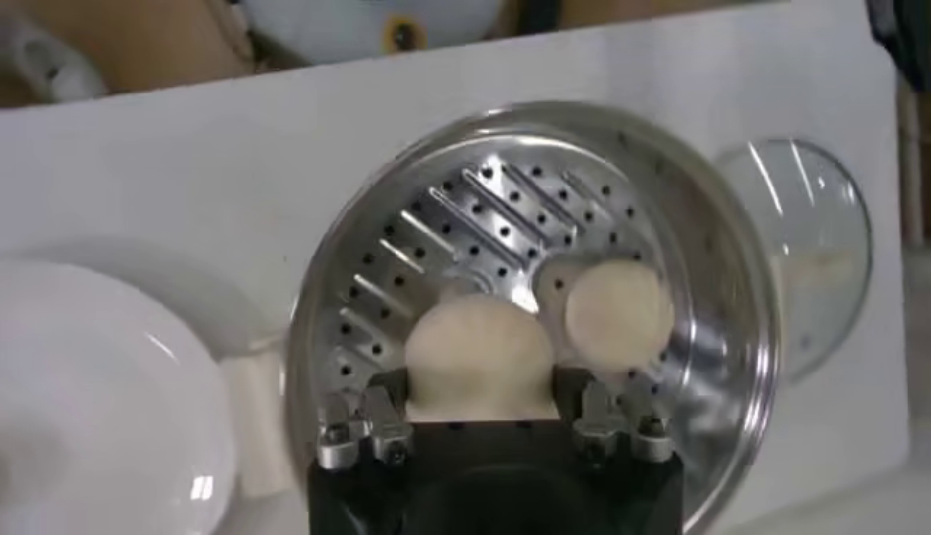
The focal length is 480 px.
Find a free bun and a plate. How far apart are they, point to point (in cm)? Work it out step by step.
Free bun: at (618, 314), depth ~ 30.9 cm
Plate: at (86, 407), depth ~ 41.0 cm
Offset across the image ~ 43.7 cm
Depth offset = 41.0 - 30.9 = 10.1 cm
Straight-line distance = sqrt(offset across the image**2 + depth offset**2) = sqrt(43.7**2 + 10.1**2) = 44.9 cm
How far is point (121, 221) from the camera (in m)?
0.409
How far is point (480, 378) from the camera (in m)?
0.227
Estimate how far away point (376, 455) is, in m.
0.149
